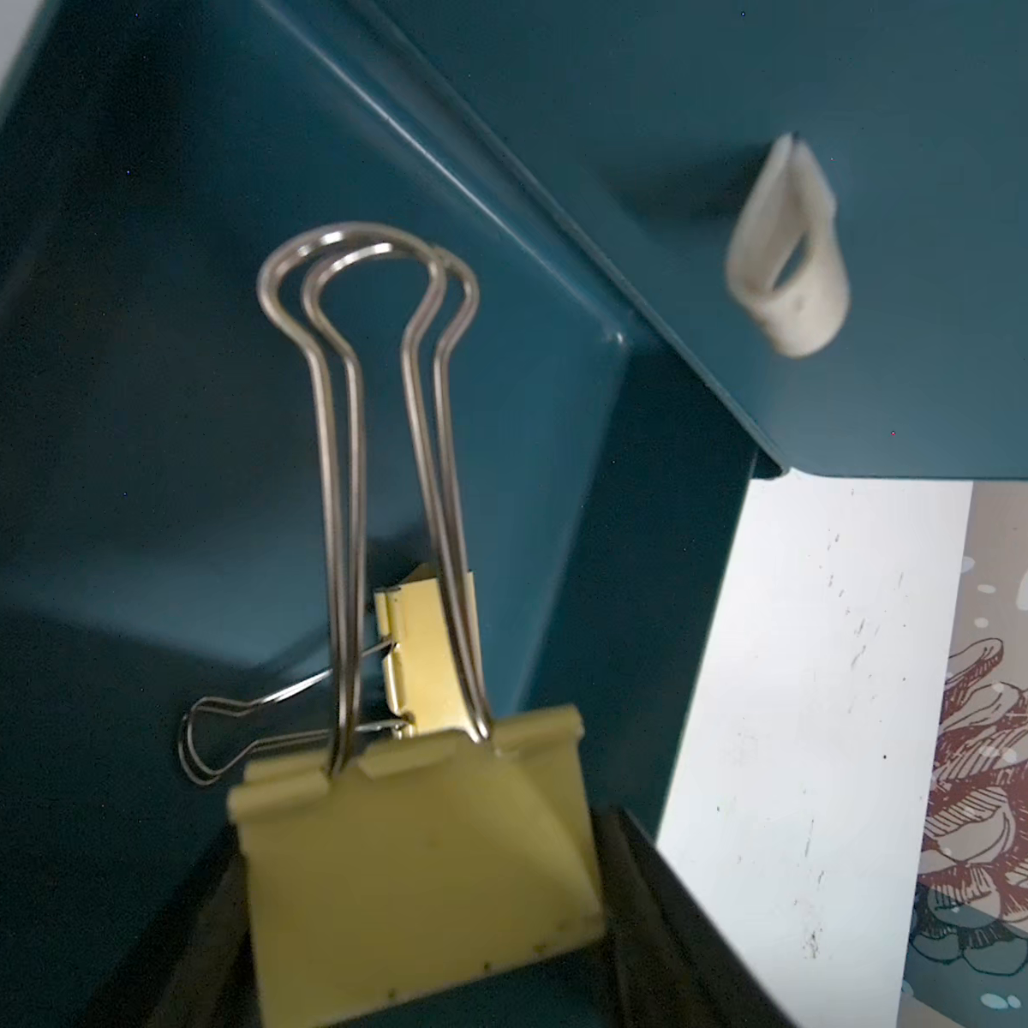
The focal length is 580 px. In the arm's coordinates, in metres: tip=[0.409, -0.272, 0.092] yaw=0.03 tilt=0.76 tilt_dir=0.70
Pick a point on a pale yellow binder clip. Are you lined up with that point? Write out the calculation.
Pale yellow binder clip: pixel (469, 883)
Spot straight below the gripper: (433, 828)
Gap right in the picture ~ -0.007 m (as if seen from straight overhead; perspective puts the point's pixel right of the landing spot)
Gap up in the picture ~ 0.002 m
Picture right, in the arm's axes = (cos(yaw), sin(yaw)) = (cos(0.03), sin(0.03)) = (1.000, 0.030)
Picture up, in the arm's axes = (-sin(yaw), cos(yaw)) = (-0.030, 1.000)
Move = gap right * picture right + gap up * picture up = -0.007 * (1.000, 0.030) + 0.002 * (-0.030, 1.000) = (-0.007, 0.002) m
New position = tip + move = (0.409, -0.272) + (-0.007, 0.002) = (0.402, -0.270) m
Distance to move = sqrt((-0.007)**2 + 0.002**2) = 0.007 m
Lined up (within 0.02 m)? 0.007 < 0.02, so yes
